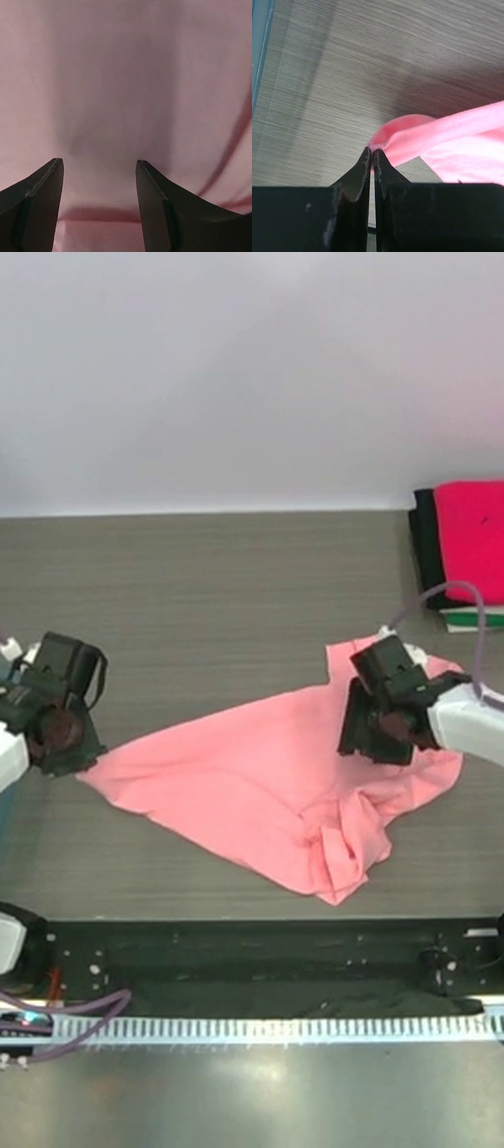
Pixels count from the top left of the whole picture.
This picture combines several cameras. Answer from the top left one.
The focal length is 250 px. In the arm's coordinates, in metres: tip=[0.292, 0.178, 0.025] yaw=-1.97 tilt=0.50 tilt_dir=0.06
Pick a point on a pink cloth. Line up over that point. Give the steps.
Pink cloth: at (89, 64)
Where the gripper would land: (103, 155)
Error right in the image ≈ -0.008 m
Error up in the image ≈ 0.056 m
Image right, in the arm's axes = (cos(yaw), sin(yaw)) = (cos(-1.97), sin(-1.97)) = (-0.389, -0.921)
Image up, in the arm's axes = (-sin(yaw), cos(yaw)) = (0.921, -0.389)
Move = error right × image right + error up × image up = -0.008 × (-0.389, -0.921) + 0.056 × (0.921, -0.389) = (0.055, -0.014) m
Goal = tip + move = (0.292, 0.178) + (0.055, -0.014) = (0.347, 0.164) m
Distance to move = √(0.055² + (-0.014)²) = 0.057 m
Lined up before the move (within 0.02 m)? 0.057 ≥ 0.02, so no
